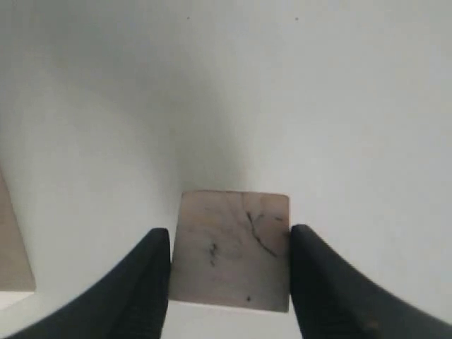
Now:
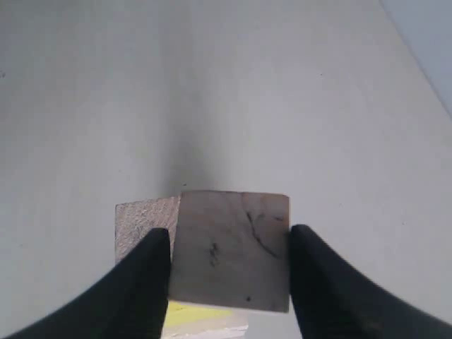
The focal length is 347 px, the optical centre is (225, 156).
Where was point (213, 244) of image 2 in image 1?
moved
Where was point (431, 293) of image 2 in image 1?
[352, 115]
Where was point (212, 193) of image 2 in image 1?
moved
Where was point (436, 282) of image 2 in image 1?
[357, 95]
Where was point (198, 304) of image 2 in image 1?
moved
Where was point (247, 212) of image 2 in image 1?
moved
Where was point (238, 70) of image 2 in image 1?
out of view
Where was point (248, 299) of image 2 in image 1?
moved
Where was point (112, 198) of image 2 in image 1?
out of view
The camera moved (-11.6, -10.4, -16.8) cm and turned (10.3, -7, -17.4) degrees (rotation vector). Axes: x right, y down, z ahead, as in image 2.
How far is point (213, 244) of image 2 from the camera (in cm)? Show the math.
In image 1: it moved, so can't triangulate
Depth by eye ≈ 12.2 cm
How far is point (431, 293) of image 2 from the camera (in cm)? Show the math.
In image 1: (352, 115)
Lens distortion: small
Without the rotation = (352, 115) rotated by (-10.3, 7, 17.4) degrees = (400, 225)
Parallax in y = 225 - 293 = -68 px
Pixels from centre = 225 - 156 = 69 px
Depth = (focal length * move down - pixels from centre * move ahead) / parallax = (347 * (-10.4) - 69 * (-16.8)) / (-68) = (-3608.8 - (-1159.2)) / (-68) = -2449.6 / (-68) = 36.0 cm
